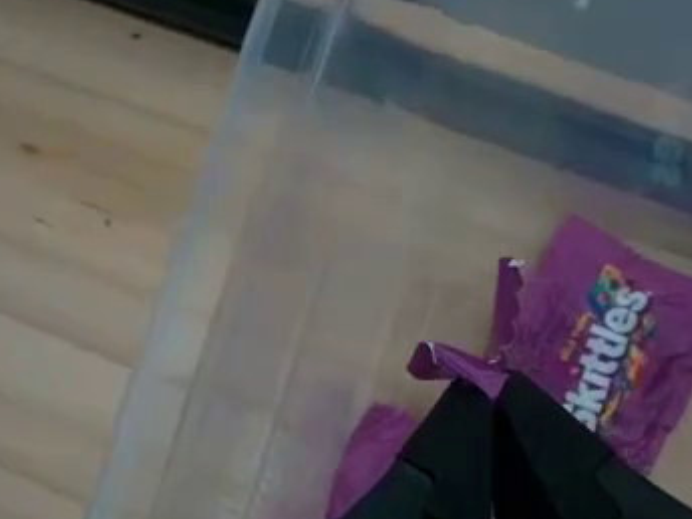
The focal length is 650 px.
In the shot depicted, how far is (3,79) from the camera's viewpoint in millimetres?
284

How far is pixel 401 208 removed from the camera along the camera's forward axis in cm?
25.3

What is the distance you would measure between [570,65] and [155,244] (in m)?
0.173

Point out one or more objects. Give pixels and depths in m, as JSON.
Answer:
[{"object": "purple packet", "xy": [624, 365], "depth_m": 0.224}]

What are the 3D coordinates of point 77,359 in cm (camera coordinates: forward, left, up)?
(26.7, 10.5, -3.9)

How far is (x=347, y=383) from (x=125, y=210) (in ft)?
0.365

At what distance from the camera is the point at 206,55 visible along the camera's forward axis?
271 mm

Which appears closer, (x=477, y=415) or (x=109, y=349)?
(x=477, y=415)

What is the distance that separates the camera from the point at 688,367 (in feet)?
0.735

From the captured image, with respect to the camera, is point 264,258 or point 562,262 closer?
point 562,262

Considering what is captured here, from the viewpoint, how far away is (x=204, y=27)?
0.867 ft

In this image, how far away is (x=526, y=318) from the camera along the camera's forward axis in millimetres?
234

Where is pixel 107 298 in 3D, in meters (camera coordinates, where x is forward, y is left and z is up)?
(0.267, 0.093, -0.016)

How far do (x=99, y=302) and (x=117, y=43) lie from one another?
10.5cm

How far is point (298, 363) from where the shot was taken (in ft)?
0.830

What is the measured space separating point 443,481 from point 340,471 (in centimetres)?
18.3

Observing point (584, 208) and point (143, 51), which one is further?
point (143, 51)

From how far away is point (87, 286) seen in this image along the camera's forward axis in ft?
0.883
